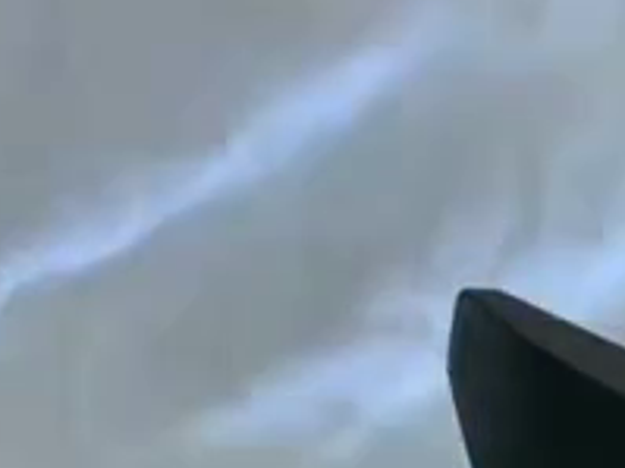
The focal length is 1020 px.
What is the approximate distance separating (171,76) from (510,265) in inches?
2.74

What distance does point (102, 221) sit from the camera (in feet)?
0.541

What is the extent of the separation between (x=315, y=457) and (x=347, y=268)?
38 millimetres

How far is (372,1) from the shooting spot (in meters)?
0.163

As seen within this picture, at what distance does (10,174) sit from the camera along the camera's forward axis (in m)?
0.160

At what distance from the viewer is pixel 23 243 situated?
16.2 cm

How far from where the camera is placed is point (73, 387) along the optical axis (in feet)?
0.593

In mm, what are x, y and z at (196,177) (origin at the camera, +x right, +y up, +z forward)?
(-19, 9, 166)

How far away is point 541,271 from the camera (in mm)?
192

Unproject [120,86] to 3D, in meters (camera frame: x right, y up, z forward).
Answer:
(-0.031, 0.023, 0.159)

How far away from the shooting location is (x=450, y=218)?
183 millimetres

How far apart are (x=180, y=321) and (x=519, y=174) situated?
6.3 centimetres

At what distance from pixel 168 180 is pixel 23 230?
0.025 meters

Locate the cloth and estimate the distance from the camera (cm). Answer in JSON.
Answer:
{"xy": [290, 64], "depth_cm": 16.2}

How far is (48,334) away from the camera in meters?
0.178
